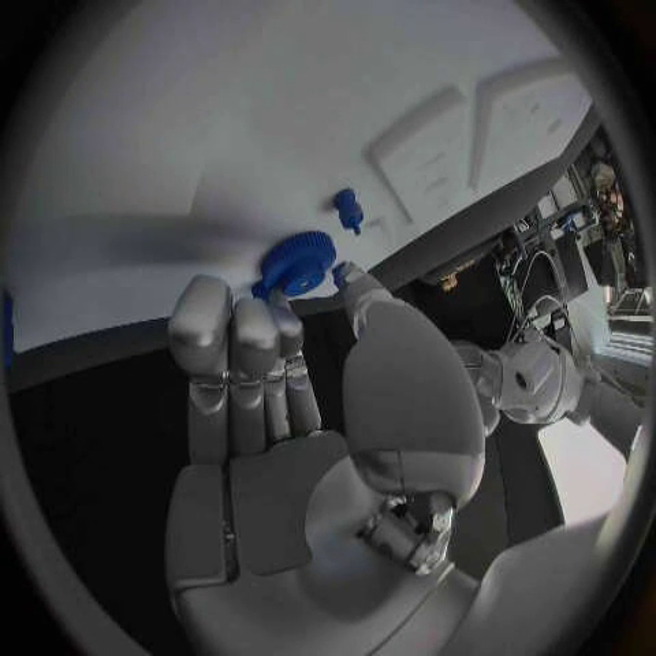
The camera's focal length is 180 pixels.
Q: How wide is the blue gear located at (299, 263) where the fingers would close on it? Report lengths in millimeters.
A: 42 millimeters
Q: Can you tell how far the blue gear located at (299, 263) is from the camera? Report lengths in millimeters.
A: 126 millimeters
